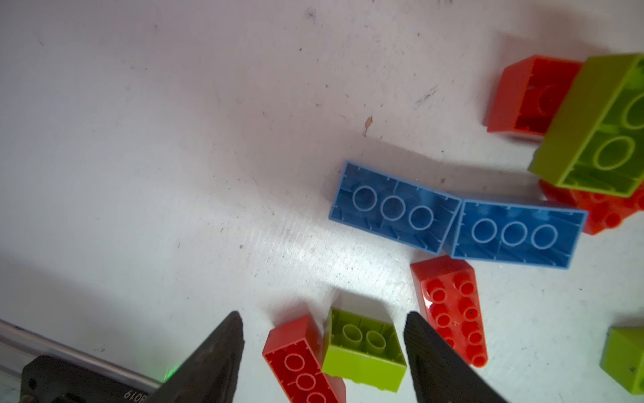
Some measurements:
Depth-wise, of the spot at pixel [487, 229] and the spot at pixel [96, 284], the nearer is the spot at pixel [487, 229].
Depth-wise, of the spot at pixel [333, 39] and the spot at pixel [267, 306], the nearer is the spot at pixel [333, 39].
Depth-wise, of the red brick @ [303, 363] and the spot at pixel [221, 29], the nearer is the spot at pixel [221, 29].
